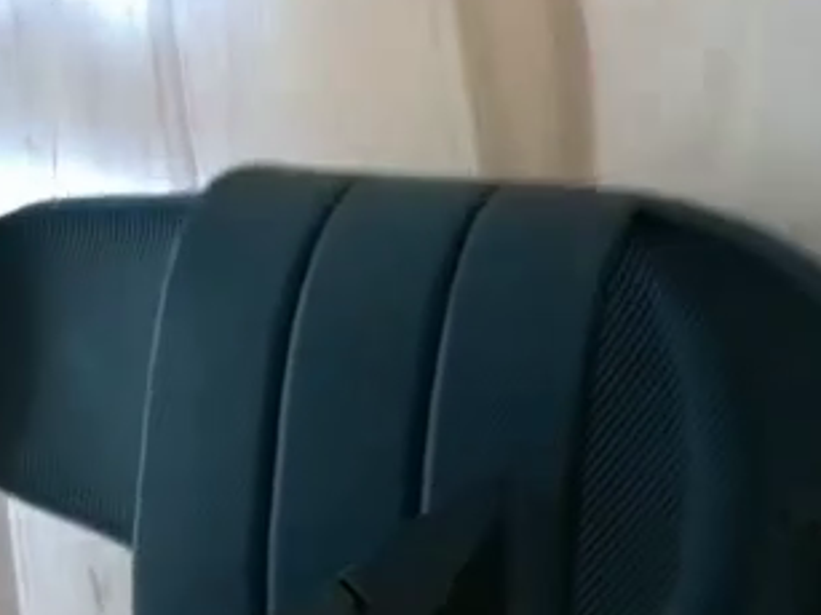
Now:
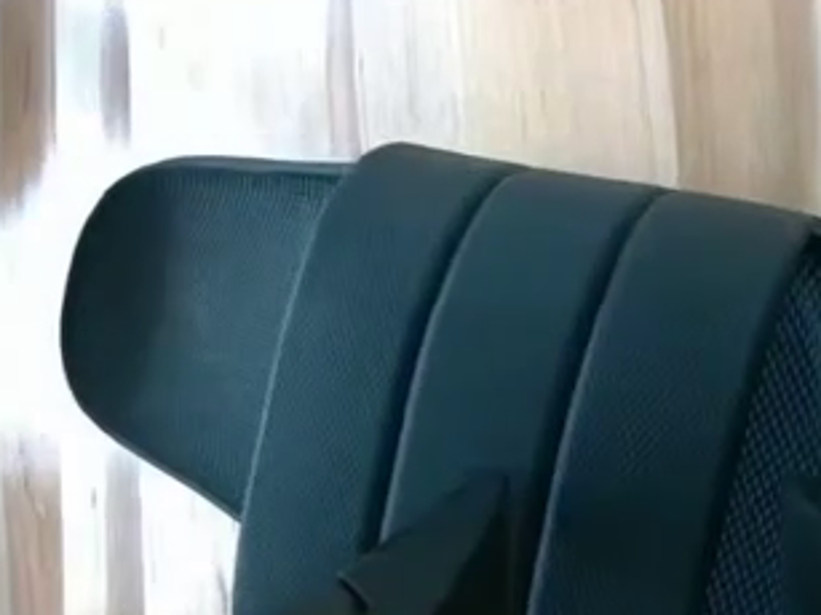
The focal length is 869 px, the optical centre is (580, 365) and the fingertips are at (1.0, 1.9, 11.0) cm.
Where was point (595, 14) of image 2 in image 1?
[394, 12]
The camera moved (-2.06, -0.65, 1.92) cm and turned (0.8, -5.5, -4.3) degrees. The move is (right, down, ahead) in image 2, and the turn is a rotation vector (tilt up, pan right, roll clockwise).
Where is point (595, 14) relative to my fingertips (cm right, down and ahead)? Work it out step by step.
Match in image 1: (394, 12)
Lens distortion: small
Corrected for the turn = (394, 12) rotated by (-0.8, 5.5, 4.3) degrees = (506, 21)
Parallax in x = 506 - 595 = -89 px
Pixels from centre = 506 - 580 = -74 px
Depth = (focal length × move right - pixels from centre × move ahead) / parallax = (869 × (-2.06) - (-74) × 1.92) / (-89) = (-1790.14 - (-142.08)) / (-89) = -1648.06 / (-89) = 18.5 cm
Right of the camera = (x - centre x) × depth / focal length = (595 - 580) × 18.5 / 869 = 0.3 cm
Down from the camera = (y - centre y) × depth / focal length = (14 - 365) × 18.5 / 869 = -7.5 cm
Offset = (right, down, depth) - fingertips = (0.3, -7.5, 18.5) - (1.0, 1.9, 11.0) = (-0.7, -9.4, 7.5) cm
Between the fingers? no
